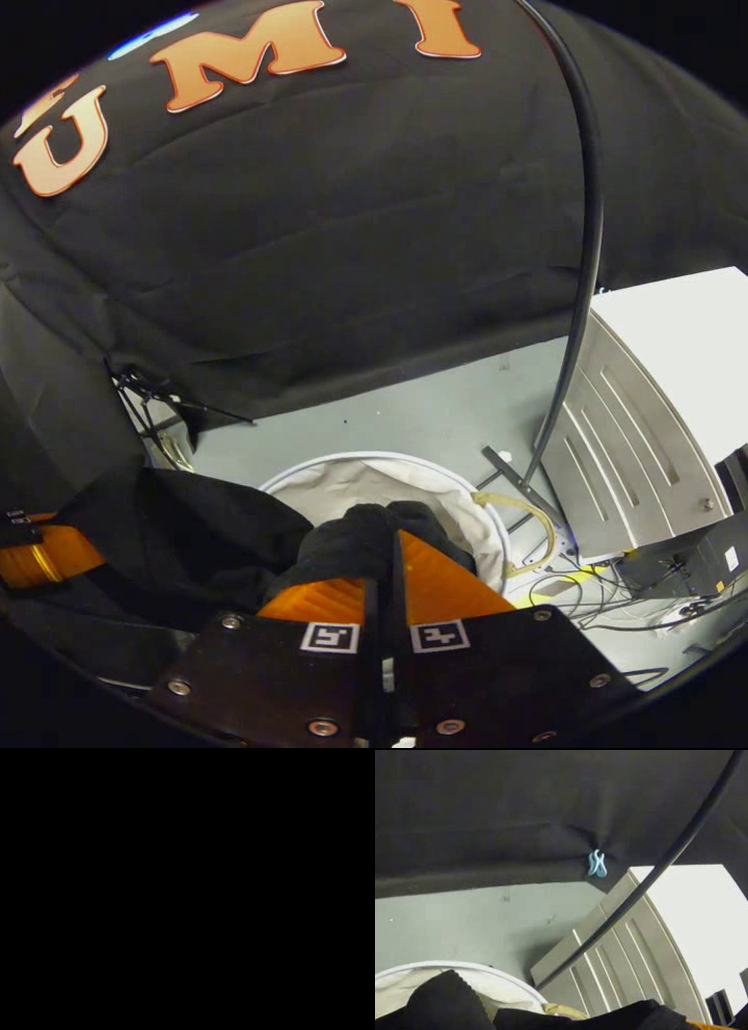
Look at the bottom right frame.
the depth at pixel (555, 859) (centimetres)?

Its depth is about 125.1 centimetres.

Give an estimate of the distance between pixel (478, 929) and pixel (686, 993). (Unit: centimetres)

Around 73.8 centimetres.

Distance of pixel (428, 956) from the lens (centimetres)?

88.3 centimetres from the camera.

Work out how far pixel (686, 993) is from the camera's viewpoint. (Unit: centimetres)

It's about 54.6 centimetres away.

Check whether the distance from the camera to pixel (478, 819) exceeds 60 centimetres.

yes

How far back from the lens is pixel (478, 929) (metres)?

Its depth is about 1.037 metres.

